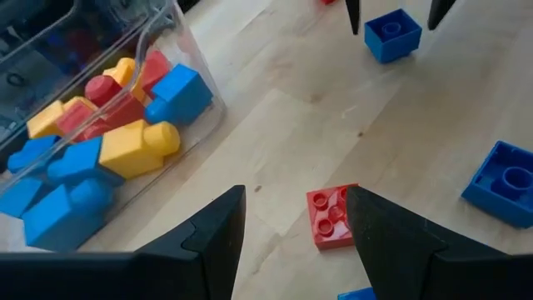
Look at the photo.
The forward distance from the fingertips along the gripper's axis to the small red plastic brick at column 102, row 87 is 13.7 cm.
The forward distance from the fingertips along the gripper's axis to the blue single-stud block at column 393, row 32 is 14.5 cm.
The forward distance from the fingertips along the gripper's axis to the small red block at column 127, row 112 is 13.3 cm.
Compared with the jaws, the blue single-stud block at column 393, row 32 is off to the right.
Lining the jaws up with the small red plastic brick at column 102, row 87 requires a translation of 15.3 cm left and 2.9 cm up.
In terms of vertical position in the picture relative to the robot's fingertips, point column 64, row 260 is further down.
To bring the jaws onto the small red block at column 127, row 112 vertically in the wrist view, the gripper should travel 0.9 cm up.
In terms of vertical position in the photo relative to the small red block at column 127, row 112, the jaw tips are further down.
